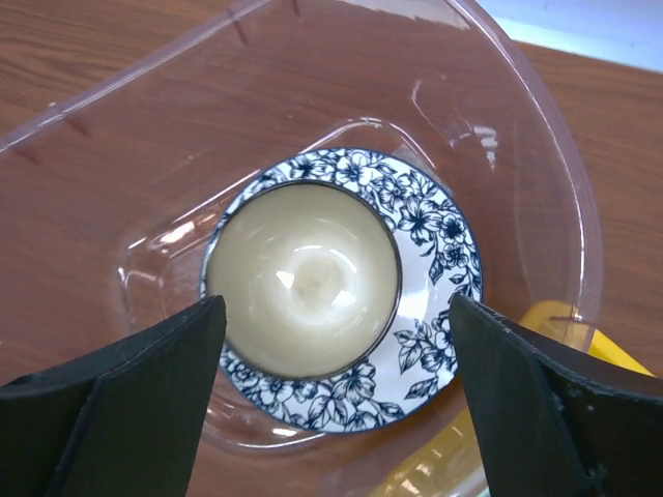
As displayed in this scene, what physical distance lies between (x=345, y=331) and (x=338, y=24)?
342 millimetres

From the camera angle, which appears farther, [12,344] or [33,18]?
[33,18]

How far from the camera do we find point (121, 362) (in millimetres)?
85

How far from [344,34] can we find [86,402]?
455mm

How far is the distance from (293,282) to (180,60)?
0.32 meters

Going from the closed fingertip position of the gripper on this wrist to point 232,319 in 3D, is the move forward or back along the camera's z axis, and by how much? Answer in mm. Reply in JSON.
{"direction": "forward", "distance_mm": 119}

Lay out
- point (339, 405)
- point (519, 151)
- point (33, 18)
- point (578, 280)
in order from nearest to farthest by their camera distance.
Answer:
1. point (339, 405)
2. point (578, 280)
3. point (519, 151)
4. point (33, 18)

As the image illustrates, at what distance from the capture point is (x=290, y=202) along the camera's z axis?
27.8 cm

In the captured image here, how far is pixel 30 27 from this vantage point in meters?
0.49

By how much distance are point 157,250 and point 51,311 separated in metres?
0.13

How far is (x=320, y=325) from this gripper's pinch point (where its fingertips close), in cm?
15.4

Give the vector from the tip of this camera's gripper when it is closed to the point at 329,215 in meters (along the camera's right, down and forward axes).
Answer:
(-0.005, -0.045, 0.130)

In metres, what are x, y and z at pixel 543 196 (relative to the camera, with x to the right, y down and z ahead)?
(0.192, -0.056, 0.383)

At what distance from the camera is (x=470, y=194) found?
0.39m

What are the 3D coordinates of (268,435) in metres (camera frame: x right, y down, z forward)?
(-0.065, 0.166, 0.373)

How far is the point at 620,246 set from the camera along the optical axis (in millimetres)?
367

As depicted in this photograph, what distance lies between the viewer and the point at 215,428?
380 mm

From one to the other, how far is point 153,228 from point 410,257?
0.895ft

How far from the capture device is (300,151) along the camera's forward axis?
41.9cm

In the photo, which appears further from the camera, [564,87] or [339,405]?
[564,87]

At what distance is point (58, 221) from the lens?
0.44 metres

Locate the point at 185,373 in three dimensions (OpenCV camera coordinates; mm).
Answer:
(-42, 33, 112)

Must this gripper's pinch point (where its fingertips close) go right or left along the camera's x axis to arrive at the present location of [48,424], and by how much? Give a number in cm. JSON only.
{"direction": "left", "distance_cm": 4.2}

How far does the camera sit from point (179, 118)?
44.3cm

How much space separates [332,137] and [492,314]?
1.085 feet

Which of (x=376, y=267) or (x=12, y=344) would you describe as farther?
(x=12, y=344)

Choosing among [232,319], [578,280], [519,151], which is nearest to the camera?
[232,319]
